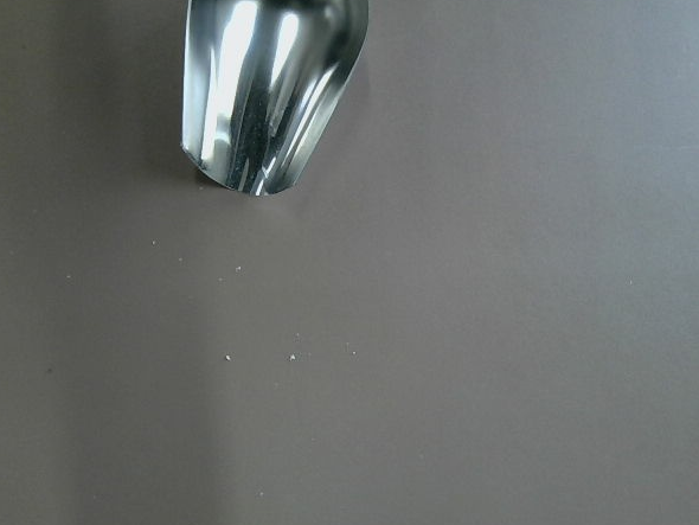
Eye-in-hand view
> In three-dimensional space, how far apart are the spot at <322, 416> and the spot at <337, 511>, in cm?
6.1 centimetres.
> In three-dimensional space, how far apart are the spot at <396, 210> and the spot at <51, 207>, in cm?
20.5 centimetres.
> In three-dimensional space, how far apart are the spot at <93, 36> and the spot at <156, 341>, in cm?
18.4 centimetres.
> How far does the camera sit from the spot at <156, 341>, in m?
0.330 metres.
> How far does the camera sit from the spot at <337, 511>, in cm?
34.1 centimetres.
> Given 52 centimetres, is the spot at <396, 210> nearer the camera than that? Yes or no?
Yes.
